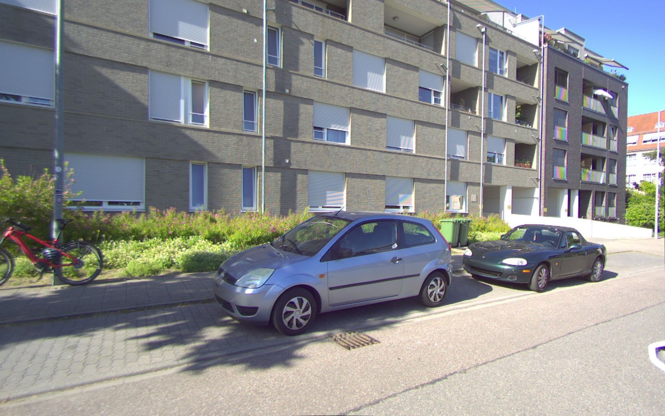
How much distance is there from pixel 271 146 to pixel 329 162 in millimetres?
2932

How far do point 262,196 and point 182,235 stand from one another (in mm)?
4739

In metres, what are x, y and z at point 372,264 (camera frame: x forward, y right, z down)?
(4.76, 0.52, 0.73)

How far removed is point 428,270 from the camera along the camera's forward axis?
5.43 m

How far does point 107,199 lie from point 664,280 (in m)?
16.0

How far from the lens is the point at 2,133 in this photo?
10.2 meters

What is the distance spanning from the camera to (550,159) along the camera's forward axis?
86.0 ft

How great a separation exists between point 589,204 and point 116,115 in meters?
34.3

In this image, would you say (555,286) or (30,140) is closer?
(555,286)

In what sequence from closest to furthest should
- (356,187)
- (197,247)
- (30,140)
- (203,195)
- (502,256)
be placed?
(502,256), (197,247), (30,140), (203,195), (356,187)

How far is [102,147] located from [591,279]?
1459cm

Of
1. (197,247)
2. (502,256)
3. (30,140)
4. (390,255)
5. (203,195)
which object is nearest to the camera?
(390,255)

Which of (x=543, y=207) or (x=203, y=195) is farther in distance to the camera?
(x=543, y=207)

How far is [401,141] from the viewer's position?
1871 cm

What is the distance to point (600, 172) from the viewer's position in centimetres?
3039

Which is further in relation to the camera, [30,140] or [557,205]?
[557,205]

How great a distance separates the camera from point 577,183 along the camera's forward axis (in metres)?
28.0

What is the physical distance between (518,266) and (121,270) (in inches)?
307

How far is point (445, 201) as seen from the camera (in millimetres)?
21012

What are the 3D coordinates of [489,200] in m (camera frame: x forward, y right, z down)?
(28.49, 12.87, -0.80)

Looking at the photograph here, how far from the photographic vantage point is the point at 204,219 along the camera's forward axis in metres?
11.4

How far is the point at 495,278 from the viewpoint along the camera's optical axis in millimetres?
7378

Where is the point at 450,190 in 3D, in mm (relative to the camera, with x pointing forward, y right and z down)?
(20853, 7058, -1180)
